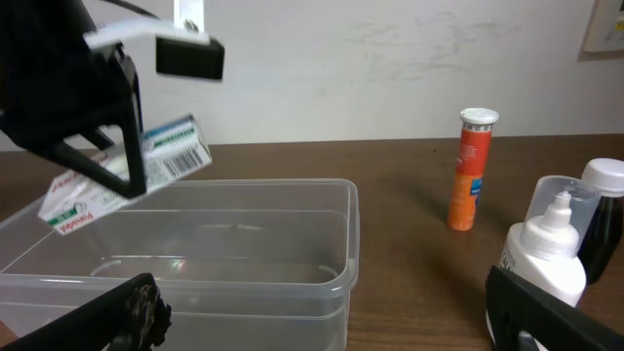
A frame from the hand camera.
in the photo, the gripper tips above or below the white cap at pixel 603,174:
Below.
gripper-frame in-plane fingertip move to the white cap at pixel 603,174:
228 mm to the right, 30 mm down.
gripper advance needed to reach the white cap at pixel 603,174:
153 mm.
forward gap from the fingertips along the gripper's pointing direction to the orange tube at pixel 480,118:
227 mm.
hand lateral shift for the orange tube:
163 mm to the right.
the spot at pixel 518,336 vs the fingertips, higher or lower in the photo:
Lower.
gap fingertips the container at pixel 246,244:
259 mm.
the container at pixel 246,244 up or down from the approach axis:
Down.
